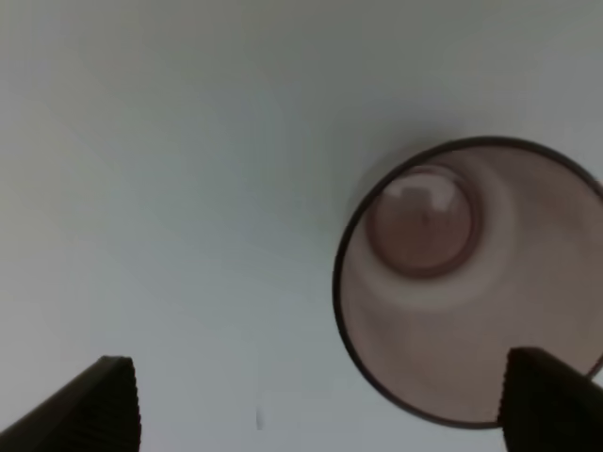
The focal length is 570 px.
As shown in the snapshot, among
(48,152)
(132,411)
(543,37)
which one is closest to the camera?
(132,411)

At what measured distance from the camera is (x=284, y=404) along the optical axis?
227mm

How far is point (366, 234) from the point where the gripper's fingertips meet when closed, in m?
0.094

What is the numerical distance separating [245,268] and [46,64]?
0.103 meters

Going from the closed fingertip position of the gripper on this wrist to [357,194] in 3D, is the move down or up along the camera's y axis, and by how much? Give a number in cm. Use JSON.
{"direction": "up", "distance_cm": 4.3}

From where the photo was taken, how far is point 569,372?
10.6 cm

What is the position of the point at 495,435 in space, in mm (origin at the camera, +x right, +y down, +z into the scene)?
(73, 79, 222)

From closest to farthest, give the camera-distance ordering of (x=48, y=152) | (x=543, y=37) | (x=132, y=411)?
(x=132, y=411) → (x=543, y=37) → (x=48, y=152)

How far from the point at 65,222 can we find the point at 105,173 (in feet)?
0.083

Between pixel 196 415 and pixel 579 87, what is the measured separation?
0.187 m

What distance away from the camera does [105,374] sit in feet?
0.354

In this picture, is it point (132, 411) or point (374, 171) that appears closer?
point (132, 411)

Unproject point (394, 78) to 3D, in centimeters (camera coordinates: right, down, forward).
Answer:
(3.1, -5.3, 20.0)

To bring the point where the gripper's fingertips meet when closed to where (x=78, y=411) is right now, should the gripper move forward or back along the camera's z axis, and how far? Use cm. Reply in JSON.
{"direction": "back", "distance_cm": 2.9}

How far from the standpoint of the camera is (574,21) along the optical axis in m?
0.192

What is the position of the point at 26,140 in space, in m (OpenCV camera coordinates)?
(-0.104, -0.033, 0.214)

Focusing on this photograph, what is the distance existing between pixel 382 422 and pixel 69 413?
155mm

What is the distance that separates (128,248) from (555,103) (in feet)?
0.533

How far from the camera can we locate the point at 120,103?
0.208 metres

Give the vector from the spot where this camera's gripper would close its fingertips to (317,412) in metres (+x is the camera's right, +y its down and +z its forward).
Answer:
(0.001, 0.042, 0.103)

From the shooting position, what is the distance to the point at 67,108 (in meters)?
0.210

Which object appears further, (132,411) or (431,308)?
(431,308)

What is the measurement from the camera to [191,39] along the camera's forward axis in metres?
0.202

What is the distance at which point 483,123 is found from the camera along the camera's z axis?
0.657 ft

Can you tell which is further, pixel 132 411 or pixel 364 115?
pixel 364 115

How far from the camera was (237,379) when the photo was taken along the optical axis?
0.226 metres

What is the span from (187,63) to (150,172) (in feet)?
0.137
